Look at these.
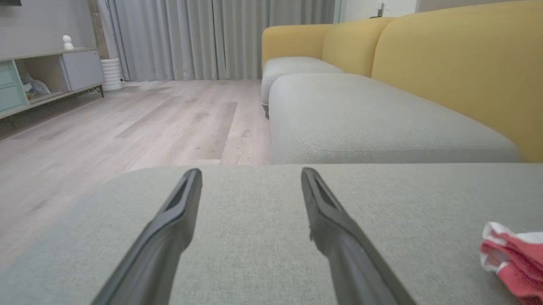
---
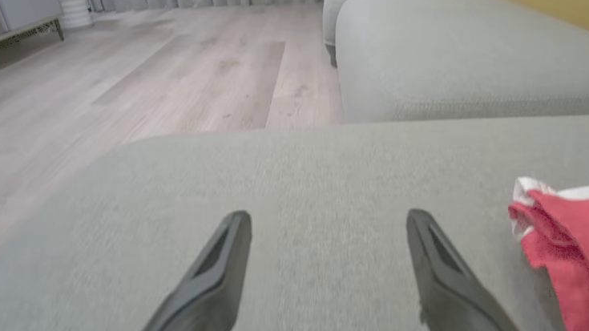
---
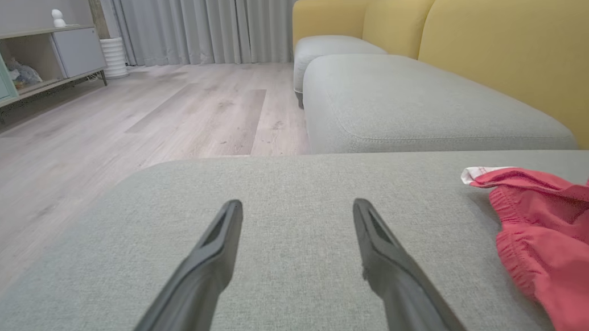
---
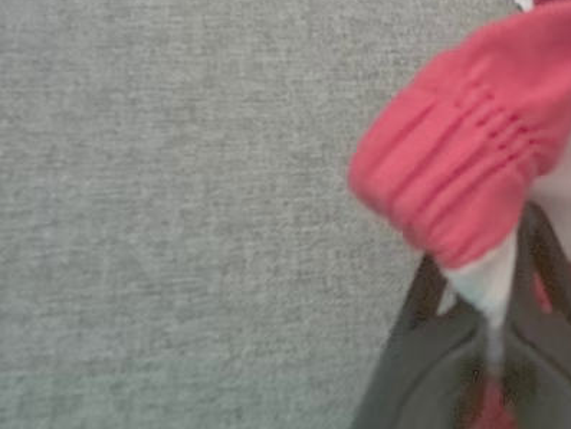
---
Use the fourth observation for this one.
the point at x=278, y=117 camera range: 14.9 cm
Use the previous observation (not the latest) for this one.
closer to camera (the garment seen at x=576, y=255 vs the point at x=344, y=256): the garment seen at x=576, y=255
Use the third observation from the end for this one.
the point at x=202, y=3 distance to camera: 359.0 cm
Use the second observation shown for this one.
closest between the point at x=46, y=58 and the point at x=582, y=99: the point at x=582, y=99
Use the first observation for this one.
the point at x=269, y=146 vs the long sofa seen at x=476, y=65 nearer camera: the long sofa seen at x=476, y=65
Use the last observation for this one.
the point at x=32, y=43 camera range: 16.2 cm
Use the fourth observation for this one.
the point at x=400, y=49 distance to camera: 15.6 cm
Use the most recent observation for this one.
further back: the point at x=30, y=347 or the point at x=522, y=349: the point at x=30, y=347
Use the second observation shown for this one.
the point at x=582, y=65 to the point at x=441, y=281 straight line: 73.3 cm
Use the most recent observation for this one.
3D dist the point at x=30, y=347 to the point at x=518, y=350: 8.6 cm
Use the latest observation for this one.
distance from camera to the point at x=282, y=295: 13.1 cm
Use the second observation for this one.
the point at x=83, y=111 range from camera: 157.0 cm
